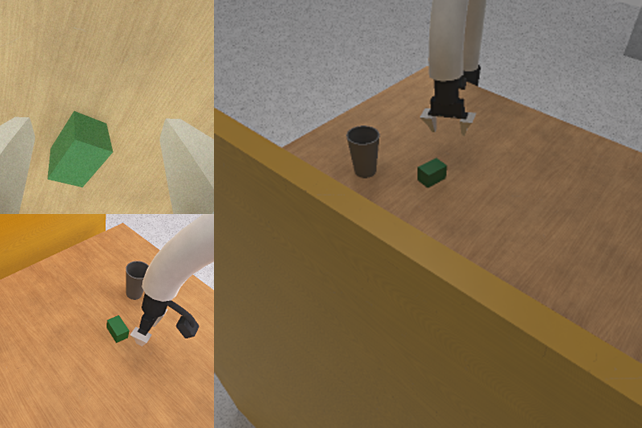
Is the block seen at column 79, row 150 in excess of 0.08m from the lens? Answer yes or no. Yes
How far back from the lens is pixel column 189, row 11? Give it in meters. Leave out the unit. 0.155
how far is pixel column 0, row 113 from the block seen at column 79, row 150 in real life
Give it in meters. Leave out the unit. 0.083
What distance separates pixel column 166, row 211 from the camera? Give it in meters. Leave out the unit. 0.346
